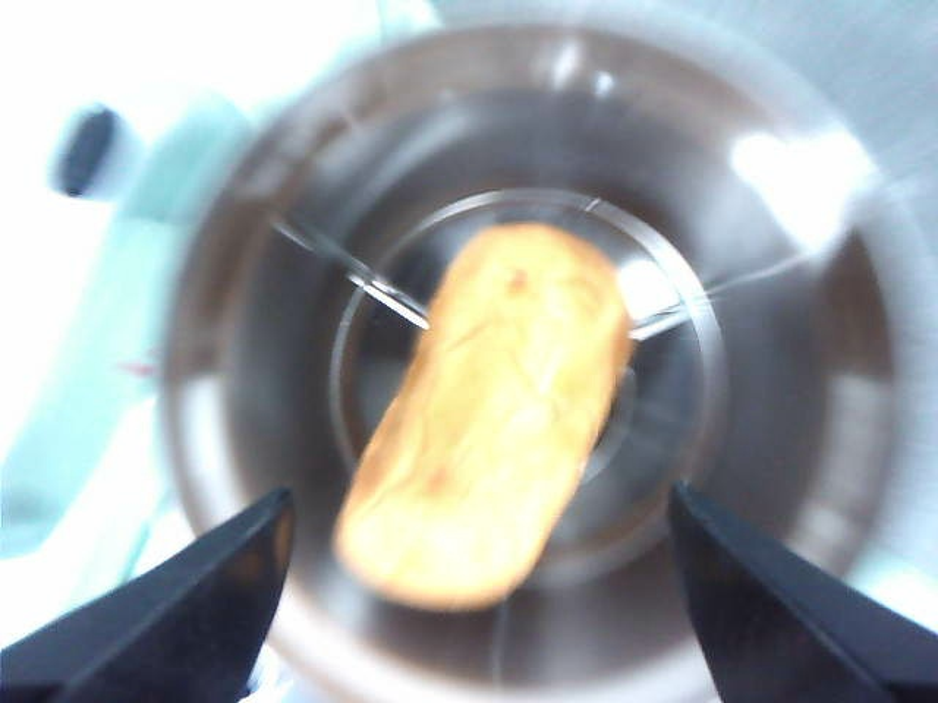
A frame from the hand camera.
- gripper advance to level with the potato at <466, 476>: 1.8 centimeters.
